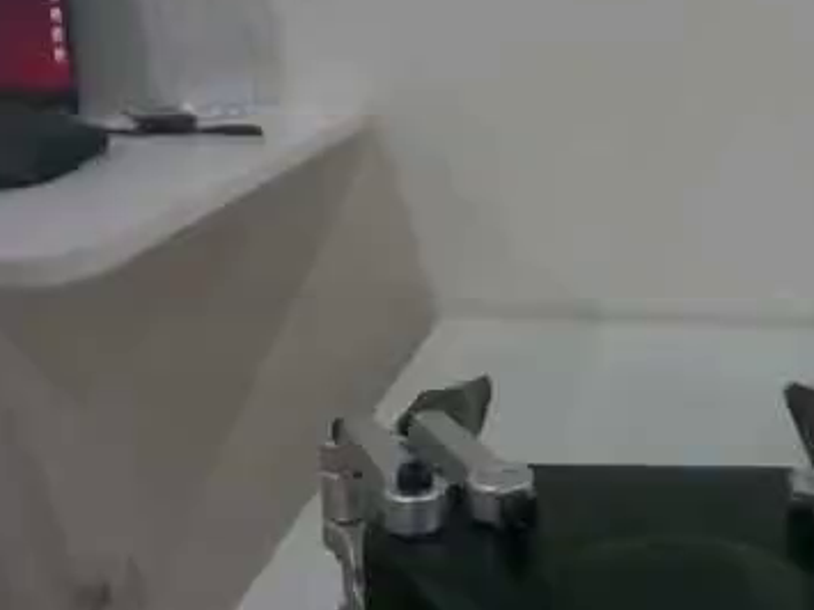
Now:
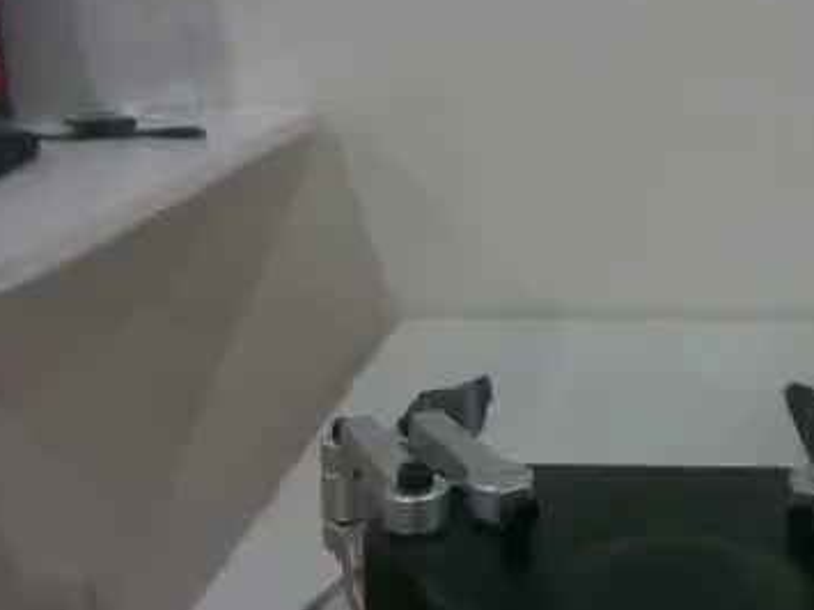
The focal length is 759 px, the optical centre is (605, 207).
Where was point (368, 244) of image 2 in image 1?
[412, 241]
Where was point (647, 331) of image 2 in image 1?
[684, 335]
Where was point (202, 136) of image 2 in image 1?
[260, 134]
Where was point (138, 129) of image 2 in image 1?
[199, 126]
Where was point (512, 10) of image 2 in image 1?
[560, 16]
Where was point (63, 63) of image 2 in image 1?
[126, 59]
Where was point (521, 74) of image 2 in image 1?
[567, 79]
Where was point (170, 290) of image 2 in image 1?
[221, 281]
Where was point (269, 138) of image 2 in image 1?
[323, 137]
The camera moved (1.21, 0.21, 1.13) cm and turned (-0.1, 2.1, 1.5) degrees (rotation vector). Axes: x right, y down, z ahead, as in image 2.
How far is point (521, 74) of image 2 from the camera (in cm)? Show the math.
Match in image 1: (567, 79)
Lens distortion: small
With the camera's turn undone = (567, 79) rotated by (0.1, -2.1, -1.5) degrees = (536, 79)
Parallax in x = 536 - 521 = 15 px
Pixels from centre = 536 - 605 = -69 px
Depth = (focal length * move right - pixels from centre * move ahead) / parallax = (759 * 1.21 - (-69) * 1.13) / 15 = (918.39 - (-77.97)) / 15 = 996.36 / 15 = 66.4 cm
